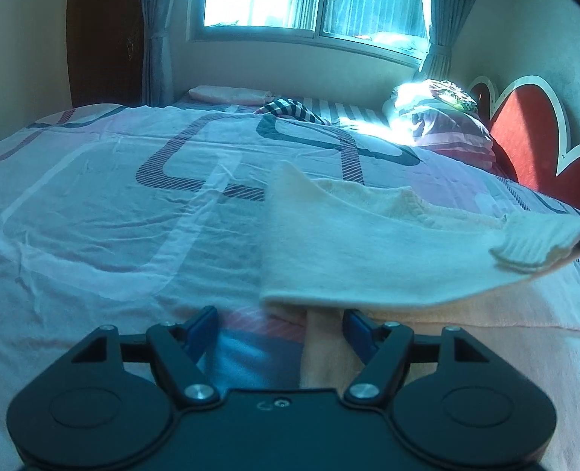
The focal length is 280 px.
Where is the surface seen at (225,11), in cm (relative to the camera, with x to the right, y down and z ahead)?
(-45.8, -166.0, 153.8)

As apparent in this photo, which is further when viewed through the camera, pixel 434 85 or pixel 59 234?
pixel 434 85

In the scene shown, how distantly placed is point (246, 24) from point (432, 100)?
1.408m

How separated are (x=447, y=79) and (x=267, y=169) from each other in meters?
1.905

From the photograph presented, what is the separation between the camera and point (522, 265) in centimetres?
21.0

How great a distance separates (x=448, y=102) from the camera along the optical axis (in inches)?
46.16

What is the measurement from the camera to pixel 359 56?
5.140ft

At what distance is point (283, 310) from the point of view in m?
0.161

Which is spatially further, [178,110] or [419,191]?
[178,110]

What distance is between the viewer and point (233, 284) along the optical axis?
0.178 meters

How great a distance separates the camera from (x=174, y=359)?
2.79 inches

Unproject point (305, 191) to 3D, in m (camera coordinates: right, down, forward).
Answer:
(0.013, -0.037, 0.238)

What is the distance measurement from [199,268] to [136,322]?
60mm

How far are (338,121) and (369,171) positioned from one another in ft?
3.832

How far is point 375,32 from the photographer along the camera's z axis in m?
1.508

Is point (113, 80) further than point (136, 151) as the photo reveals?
Yes

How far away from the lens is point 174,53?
156.0 centimetres

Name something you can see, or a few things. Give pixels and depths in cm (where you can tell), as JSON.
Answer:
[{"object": "cream knitted sweater", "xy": [364, 253], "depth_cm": 19.9}, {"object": "patterned bedsheet", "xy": [120, 215], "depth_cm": 21.7}, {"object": "lifted cuff", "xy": [534, 242]}]
